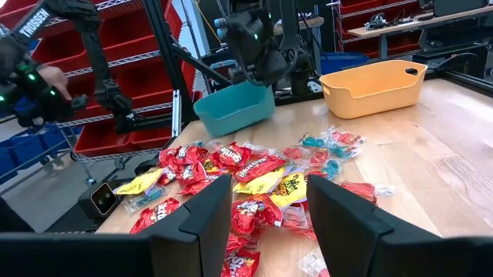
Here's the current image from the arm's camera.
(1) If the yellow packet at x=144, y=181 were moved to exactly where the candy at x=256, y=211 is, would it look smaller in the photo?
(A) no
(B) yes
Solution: A
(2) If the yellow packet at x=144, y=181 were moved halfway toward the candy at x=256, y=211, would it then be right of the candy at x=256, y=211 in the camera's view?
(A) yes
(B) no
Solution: B
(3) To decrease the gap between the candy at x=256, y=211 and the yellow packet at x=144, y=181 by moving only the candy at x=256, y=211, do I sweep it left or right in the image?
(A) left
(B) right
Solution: A
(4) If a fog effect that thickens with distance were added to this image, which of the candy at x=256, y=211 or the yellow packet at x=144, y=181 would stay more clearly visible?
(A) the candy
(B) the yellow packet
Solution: A
